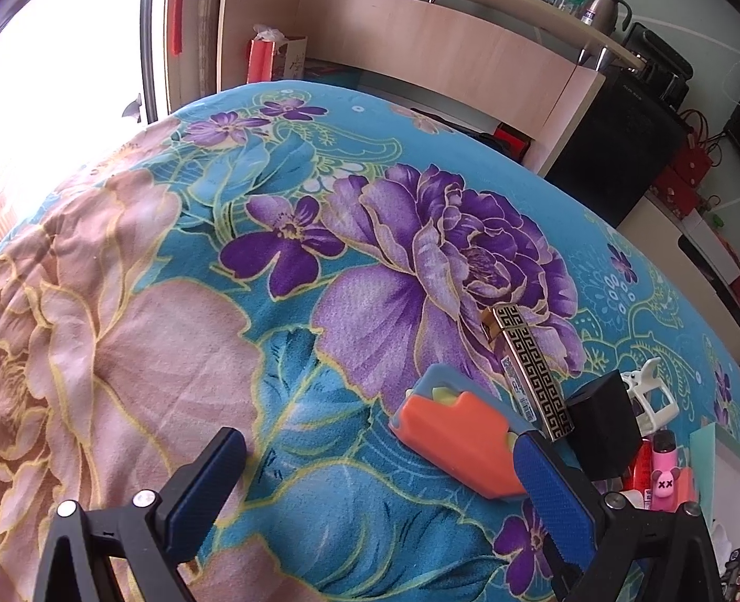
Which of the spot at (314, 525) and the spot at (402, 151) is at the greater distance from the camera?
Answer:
spot at (402, 151)
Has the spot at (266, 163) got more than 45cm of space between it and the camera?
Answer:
no
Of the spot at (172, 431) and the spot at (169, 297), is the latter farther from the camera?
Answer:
yes
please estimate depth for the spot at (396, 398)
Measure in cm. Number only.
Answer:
13.7
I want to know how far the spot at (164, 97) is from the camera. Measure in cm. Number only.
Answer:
92.3
